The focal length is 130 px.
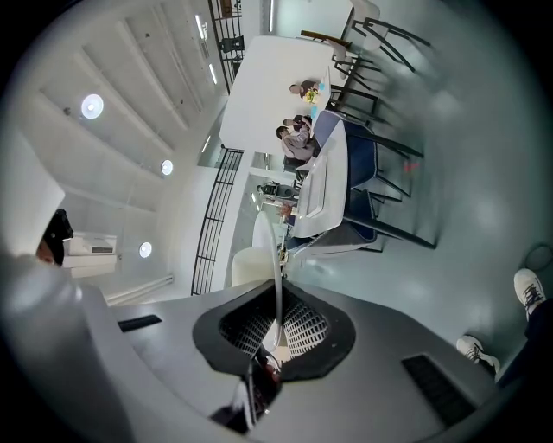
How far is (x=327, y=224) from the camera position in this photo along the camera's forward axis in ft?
1.99

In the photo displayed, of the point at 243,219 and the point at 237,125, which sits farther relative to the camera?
the point at 243,219

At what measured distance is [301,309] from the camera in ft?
0.24

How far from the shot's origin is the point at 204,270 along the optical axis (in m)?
4.02

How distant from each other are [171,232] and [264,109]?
515.3 centimetres

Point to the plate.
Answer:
(273,252)

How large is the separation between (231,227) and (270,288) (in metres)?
4.59

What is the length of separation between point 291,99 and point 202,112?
5141mm

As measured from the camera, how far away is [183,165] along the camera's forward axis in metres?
4.47

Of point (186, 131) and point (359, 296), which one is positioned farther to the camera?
point (186, 131)

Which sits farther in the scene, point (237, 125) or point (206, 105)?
point (206, 105)

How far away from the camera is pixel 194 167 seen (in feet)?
15.09

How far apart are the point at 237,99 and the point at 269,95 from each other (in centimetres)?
89.5

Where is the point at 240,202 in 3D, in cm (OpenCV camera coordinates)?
(-135.3, -51.1, 451.4)

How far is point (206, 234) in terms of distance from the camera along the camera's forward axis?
166.83 inches

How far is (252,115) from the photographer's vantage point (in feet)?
10.06

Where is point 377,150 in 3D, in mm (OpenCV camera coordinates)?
(688, -470, 728)

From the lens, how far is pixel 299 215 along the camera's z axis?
139.5cm
